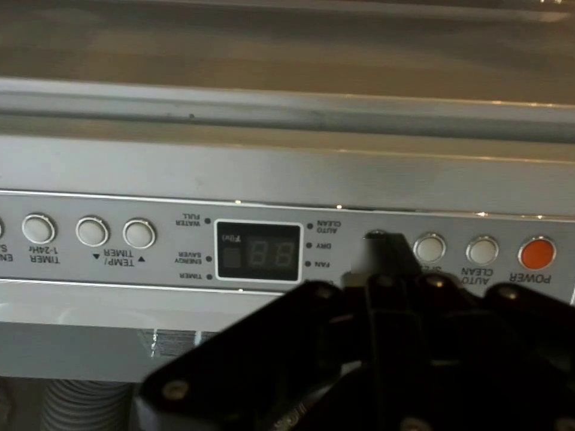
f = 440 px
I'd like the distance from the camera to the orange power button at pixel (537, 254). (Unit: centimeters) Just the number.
20.8

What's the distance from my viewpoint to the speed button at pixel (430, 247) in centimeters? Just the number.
21.0

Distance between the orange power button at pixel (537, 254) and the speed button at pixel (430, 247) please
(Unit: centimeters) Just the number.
5.1

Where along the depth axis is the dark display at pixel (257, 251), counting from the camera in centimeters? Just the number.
21.5

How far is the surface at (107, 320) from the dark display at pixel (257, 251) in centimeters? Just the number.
8.9

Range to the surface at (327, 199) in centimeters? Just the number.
20.4

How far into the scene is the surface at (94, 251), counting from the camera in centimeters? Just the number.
21.8

